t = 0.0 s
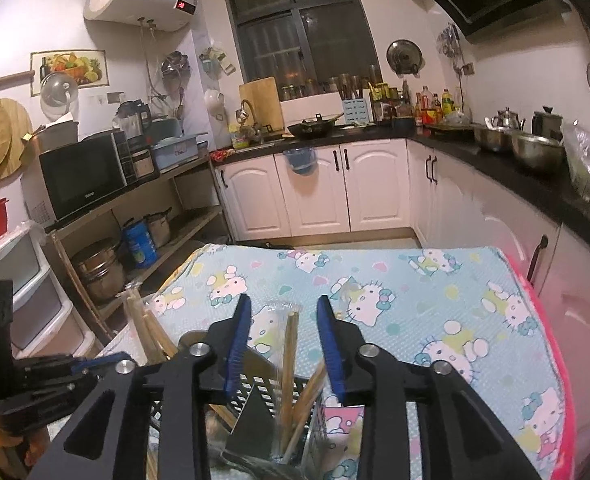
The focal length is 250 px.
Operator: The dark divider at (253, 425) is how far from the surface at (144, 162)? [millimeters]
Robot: 1213
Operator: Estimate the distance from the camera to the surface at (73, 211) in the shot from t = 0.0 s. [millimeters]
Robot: 643
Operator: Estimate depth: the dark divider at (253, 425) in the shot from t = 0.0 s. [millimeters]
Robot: 169
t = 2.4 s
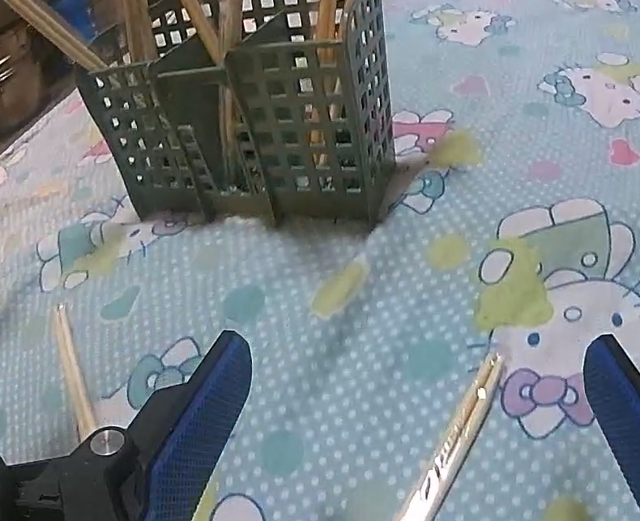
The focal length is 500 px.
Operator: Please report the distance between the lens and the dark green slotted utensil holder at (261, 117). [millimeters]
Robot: 246
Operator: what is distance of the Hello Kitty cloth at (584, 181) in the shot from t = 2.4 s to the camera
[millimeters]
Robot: 254
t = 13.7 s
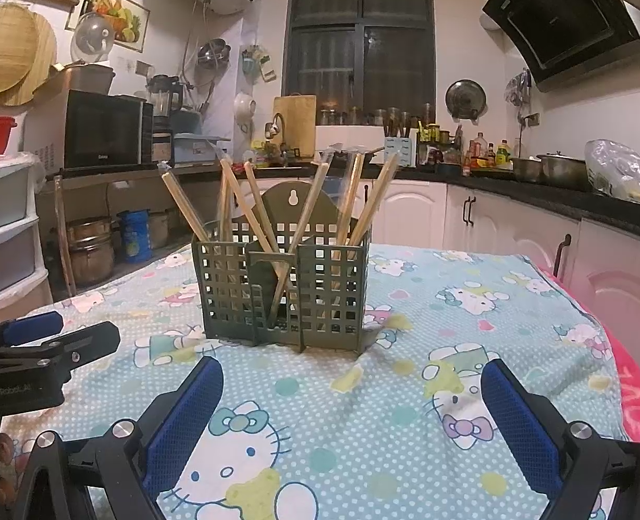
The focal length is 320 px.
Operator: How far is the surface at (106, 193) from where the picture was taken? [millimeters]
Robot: 1285
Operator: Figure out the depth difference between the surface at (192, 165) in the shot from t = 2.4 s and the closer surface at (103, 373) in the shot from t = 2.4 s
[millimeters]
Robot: 47
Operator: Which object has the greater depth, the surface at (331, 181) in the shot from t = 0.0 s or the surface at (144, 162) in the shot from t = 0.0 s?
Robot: surface at (331, 181) in the shot from t = 0.0 s
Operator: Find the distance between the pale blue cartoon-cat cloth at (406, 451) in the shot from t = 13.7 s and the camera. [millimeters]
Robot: 180
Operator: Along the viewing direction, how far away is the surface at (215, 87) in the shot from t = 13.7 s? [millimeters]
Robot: 1903
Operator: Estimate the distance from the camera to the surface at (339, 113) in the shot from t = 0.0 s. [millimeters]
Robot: 1769
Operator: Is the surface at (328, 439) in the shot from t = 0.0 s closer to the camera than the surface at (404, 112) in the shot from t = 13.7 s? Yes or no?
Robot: Yes
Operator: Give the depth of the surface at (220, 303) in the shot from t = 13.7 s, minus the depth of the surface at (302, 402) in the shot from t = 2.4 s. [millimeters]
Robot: 118
